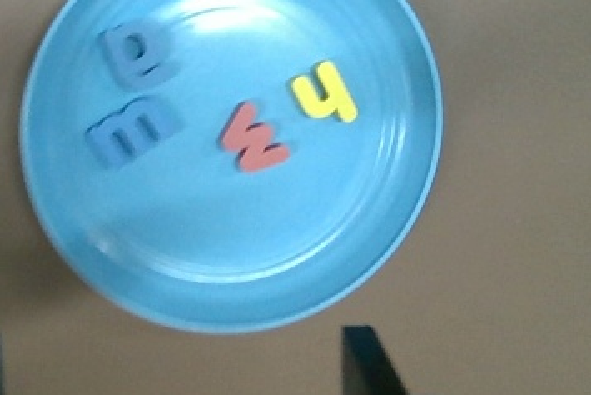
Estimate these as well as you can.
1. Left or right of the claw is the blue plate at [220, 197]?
right
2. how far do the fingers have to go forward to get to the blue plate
about 6.2 in
